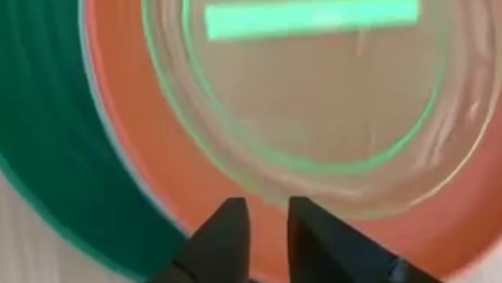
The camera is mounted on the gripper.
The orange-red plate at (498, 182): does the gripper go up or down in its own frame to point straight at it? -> Down.
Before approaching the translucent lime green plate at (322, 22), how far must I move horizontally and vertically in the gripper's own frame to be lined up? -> Right: 3.3 cm and up: 2.6 cm.
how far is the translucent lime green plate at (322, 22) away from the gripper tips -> 12.0 cm.
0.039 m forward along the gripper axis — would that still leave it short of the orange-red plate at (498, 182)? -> Yes.
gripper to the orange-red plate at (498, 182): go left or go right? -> Right.
